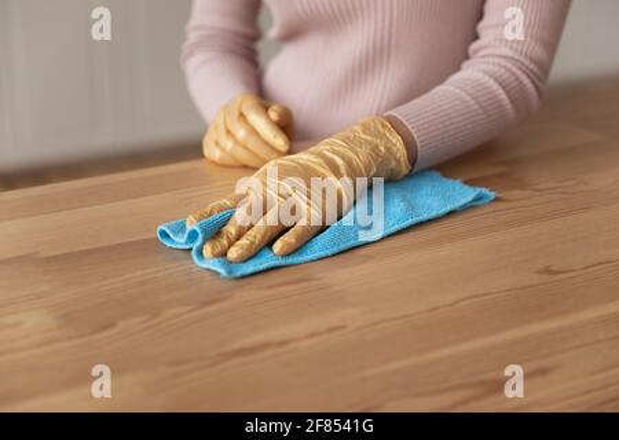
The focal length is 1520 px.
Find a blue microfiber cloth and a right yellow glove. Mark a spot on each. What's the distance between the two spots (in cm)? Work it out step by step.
Blue microfiber cloth: at (344, 231), depth ≈ 134.0 cm
Right yellow glove: at (295, 183), depth ≈ 139.1 cm
Gap across the image ≈ 6.2 cm
Depth gap = 139.1 − 134.0 = 5.1 cm
Straight-line distance = √(gap across the image² + depth gap²) = √(6.2² + 5.1²) = 8.0 cm
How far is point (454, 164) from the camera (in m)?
1.570
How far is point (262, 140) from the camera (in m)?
1.514
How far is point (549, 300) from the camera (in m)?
1.226
